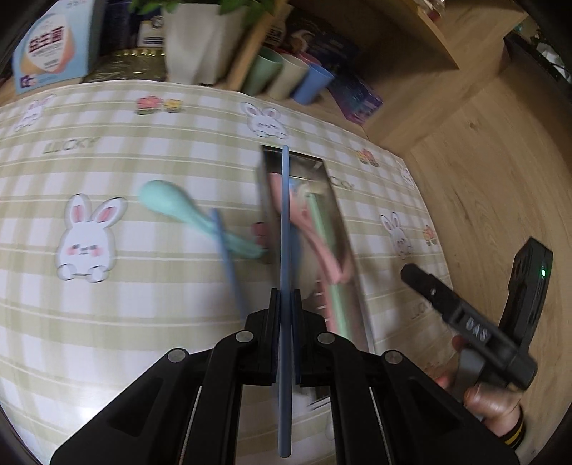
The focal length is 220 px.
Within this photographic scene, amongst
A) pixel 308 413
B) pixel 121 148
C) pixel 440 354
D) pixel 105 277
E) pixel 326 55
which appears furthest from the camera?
pixel 326 55

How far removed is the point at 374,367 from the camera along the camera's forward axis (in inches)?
2.59

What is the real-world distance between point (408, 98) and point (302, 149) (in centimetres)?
38.4

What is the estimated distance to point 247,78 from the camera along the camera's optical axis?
0.350 meters

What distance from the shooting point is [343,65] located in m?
0.543

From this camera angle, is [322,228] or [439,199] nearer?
[322,228]

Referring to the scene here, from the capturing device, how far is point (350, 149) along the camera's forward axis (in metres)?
0.436

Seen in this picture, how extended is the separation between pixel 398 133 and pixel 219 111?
18.85 inches

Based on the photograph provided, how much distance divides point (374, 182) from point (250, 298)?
0.353 metres

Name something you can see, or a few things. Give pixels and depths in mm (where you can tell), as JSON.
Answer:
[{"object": "blue box", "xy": [54, 47]}, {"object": "white flower pot", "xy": [200, 43]}, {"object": "steel tray", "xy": [331, 201], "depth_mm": 271}, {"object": "blue chopstick", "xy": [285, 229]}, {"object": "teal spoon", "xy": [168, 204], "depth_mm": 192}]

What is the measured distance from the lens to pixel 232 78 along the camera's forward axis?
0.321 m

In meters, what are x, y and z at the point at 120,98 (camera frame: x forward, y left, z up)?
(0.222, 0.261, 0.222)

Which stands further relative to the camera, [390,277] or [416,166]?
[416,166]

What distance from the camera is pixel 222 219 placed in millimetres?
231

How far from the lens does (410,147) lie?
56.3 cm

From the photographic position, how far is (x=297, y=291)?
116 mm

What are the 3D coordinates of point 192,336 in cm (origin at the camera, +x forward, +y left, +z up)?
(16.9, 8.2, -8.7)

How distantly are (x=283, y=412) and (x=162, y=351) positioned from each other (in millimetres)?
124
